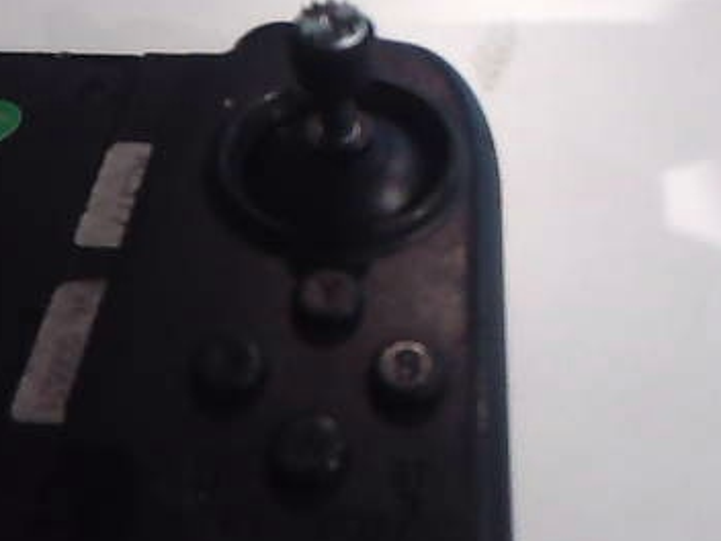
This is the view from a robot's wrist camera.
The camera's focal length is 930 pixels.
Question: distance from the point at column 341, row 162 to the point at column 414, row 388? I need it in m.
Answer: 0.032

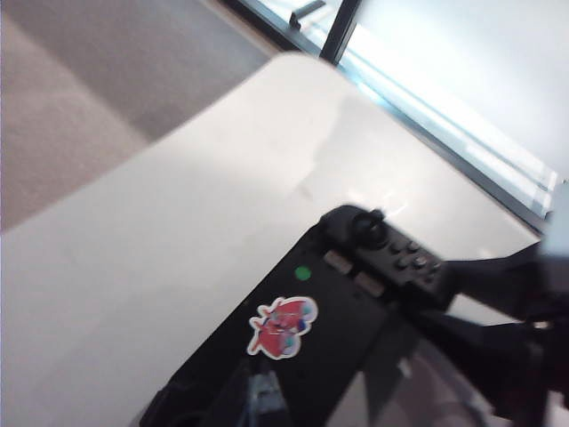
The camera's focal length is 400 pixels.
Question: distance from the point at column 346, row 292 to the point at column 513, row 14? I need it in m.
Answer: 1.079

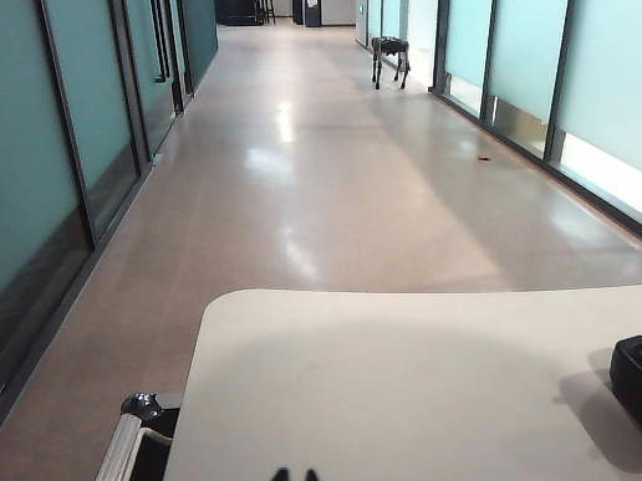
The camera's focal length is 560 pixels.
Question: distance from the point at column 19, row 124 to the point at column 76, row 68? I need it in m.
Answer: 0.664

